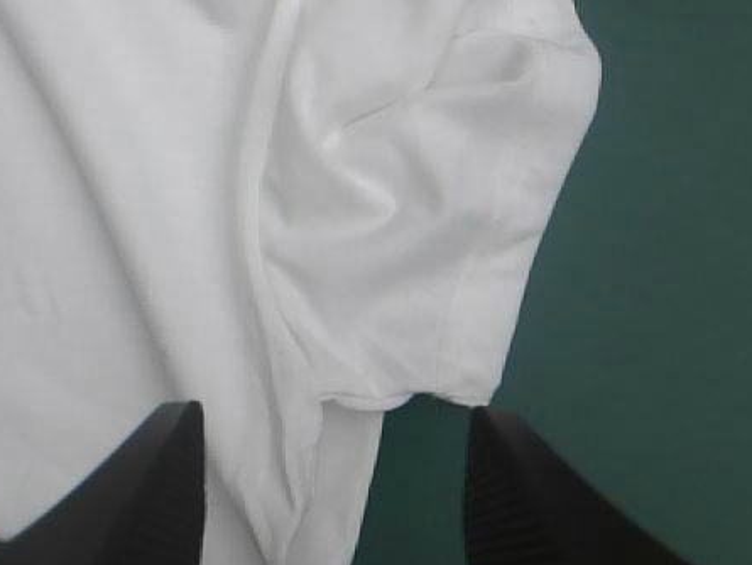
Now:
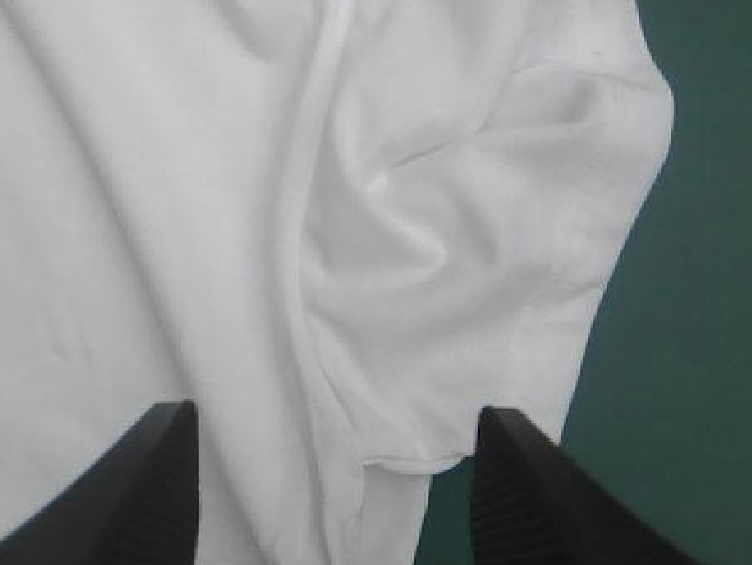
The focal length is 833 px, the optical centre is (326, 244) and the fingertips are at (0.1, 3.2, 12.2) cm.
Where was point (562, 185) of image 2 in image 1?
[501, 140]
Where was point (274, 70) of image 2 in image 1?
[234, 35]
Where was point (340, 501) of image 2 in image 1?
[298, 434]
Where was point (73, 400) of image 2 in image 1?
[41, 352]
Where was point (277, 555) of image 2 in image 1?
[240, 487]
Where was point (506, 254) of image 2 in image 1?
[450, 204]
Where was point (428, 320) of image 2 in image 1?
[379, 267]
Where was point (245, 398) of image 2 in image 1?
[208, 341]
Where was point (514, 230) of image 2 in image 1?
[458, 182]
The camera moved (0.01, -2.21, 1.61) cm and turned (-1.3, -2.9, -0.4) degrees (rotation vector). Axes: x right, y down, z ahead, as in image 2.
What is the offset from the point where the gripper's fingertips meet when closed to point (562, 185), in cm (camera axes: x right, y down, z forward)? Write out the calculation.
Same point in image 1: (501, 140)
Lens distortion: small
Without the rotation = (501, 140) rotated by (1.3, 2.9, 0.4) degrees = (547, 121)
Disparity in y = 121 - 185 = -64 px
Pixels from centre = 121 - 244 = -123 px
Depth = (focal length * move down - pixels from centre * move ahead) / disparity = (833 * (-2.21) - (-123) * 1.61) / (-64) = (-1840.93 - (-198.03)) / (-64) = -1642.9 / (-64) = 25.7 cm
Right of the camera = (x - centre x) * depth / focal length = (562 - 326) * 25.7 / 833 = 7.3 cm
Down from the camera = (y - centre y) * depth / focal length = (185 - 244) * 25.7 / 833 = -1.8 cm
Offset = (right, down, depth) - fingertips = (7.3, -1.8, 25.7) - (0.1, 3.2, 12.2) = (7.2, -5.0, 13.5) cm
Between the fingers? no
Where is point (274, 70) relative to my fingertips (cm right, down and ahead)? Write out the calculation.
Same point in image 1: (234, 35)
Lens distortion: small
Without the rotation = (234, 35) rotated by (1.3, 2.9, 0.4) degrees = (278, 15)
Disparity in y = 15 - 70 = -55 px
Pixels from centre = 15 - 244 = -229 px
Depth = (focal length * move down - pixels from centre * move ahead) / disparity = (833 * (-2.21) - (-229) * 1.61) / (-55) = (-1840.93 - (-368.69)) / (-55) = -1472.24 / (-55) = 26.8 cm
Right of the camera = (x - centre x) * depth / focal length = (274 - 326) * 26.8 / 833 = -1.7 cm
Down from the camera = (y - centre y) * depth / focal length = (70 - 244) * 26.8 / 833 = -5.6 cm
Offset = (right, down, depth) - fingertips = (-1.7, -5.6, 26.8) - (0.1, 3.2, 12.2) = (-1.8, -8.8, 14.6) cm
Between the fingers? no
